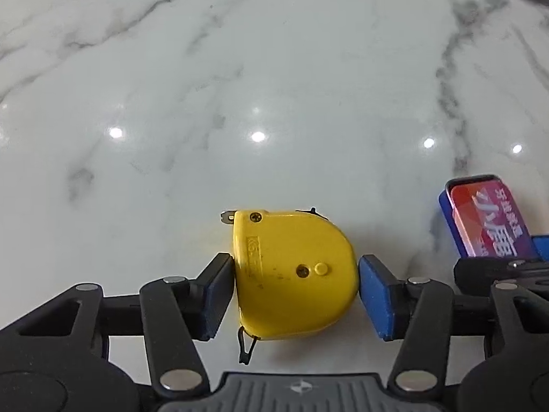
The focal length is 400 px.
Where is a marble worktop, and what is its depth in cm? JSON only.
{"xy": [191, 51], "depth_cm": 24.0}
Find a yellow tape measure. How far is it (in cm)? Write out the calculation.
Position in the image: (293, 277)
Endpoints: (286, 210), (301, 337)
Apparent size = sqrt((301 - 286)^2 + (337 - 210)^2) = 128 px
Actual size: about 5.0 cm
Depth = focal length * actual size / apparent size = 400 * 5.0 / 128 = 15.6 cm
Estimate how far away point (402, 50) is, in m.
0.286
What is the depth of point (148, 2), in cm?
26.1
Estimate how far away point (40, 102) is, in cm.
19.6
